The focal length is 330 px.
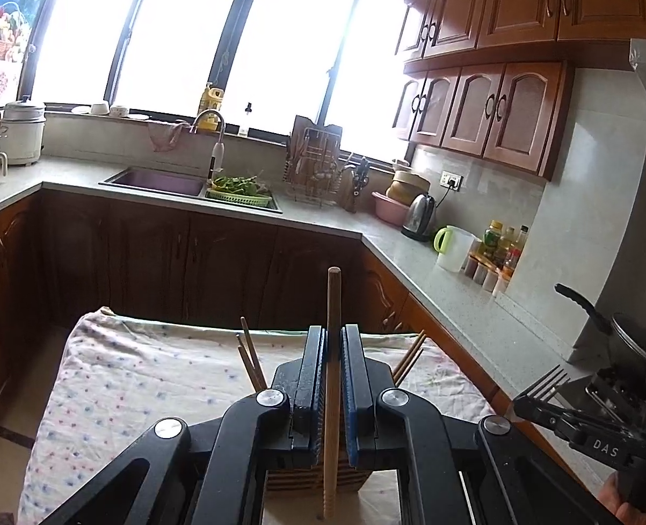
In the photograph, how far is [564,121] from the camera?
2.597 feet

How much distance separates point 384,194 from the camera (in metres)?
1.965

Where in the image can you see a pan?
[614,328]

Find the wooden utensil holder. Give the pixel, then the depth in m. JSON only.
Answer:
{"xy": [292, 481], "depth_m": 0.323}

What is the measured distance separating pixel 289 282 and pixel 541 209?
41.44 inches

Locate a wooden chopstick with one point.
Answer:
[332,382]

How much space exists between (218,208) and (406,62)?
4.134ft

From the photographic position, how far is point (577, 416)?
20.6 centimetres

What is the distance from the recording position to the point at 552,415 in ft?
0.632

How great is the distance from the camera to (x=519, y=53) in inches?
33.55

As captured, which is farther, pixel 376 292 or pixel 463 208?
pixel 463 208

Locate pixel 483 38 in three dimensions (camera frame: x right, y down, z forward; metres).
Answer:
(0.617, -0.862, 0.954)

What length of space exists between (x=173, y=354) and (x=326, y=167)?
1.323 meters

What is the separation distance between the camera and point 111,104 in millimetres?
1516

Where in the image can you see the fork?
(550, 379)

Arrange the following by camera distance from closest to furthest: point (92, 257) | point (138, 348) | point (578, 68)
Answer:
point (138, 348) → point (578, 68) → point (92, 257)

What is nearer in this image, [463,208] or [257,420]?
[257,420]

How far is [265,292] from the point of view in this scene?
144.4 cm

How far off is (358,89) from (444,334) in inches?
65.24

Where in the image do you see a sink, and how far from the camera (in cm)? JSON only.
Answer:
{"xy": [158, 181], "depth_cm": 148.9}

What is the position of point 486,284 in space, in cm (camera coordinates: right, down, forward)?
(61.3, 8.6, 114.2)

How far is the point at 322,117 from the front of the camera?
1.885 meters
